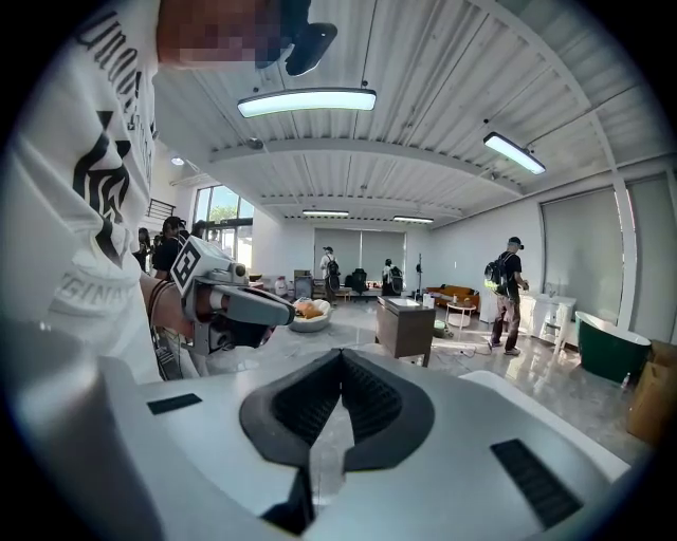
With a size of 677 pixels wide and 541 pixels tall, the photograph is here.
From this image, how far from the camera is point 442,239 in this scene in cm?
511.3

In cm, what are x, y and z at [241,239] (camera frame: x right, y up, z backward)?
(-398.6, 127.0, -573.5)

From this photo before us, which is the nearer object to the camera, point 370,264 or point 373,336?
point 373,336

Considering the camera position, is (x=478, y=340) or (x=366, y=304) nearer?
(x=478, y=340)

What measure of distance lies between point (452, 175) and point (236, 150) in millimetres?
3636

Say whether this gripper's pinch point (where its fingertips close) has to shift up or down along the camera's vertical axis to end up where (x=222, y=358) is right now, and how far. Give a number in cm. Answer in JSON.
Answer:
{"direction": "down", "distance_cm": 108.1}

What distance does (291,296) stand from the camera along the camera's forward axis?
17.257 ft

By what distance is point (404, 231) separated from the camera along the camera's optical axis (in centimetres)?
575.2

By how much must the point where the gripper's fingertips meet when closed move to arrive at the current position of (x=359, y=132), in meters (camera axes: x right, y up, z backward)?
(0.236, 1.837, -1.564)

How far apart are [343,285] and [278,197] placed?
3.612m

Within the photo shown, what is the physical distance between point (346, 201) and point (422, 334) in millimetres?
3387

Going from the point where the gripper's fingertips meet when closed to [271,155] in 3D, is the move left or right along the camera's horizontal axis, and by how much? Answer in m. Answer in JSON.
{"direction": "left", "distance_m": 0.967}

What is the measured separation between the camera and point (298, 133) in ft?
5.489

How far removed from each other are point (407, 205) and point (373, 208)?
3.309 ft

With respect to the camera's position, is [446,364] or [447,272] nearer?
[446,364]

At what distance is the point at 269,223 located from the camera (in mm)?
5493

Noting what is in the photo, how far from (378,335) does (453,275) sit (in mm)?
3908

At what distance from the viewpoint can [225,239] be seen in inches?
224.67

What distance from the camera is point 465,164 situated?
1862 mm

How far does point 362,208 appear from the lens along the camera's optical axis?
4.559m

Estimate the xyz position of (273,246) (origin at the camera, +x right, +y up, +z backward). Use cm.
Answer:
(-247.1, 88.5, -552.5)

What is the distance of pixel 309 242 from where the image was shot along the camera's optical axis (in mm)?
5618

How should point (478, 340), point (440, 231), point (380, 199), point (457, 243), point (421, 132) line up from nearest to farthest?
point (421, 132) < point (478, 340) < point (380, 199) < point (457, 243) < point (440, 231)

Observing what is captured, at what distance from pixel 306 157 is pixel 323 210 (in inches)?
66.10

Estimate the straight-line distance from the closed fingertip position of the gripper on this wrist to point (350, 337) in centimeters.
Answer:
274.2

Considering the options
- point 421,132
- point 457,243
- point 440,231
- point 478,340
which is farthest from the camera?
point 440,231

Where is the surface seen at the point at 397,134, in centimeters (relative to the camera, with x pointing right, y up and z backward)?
(72.2, 176.5, -163.2)
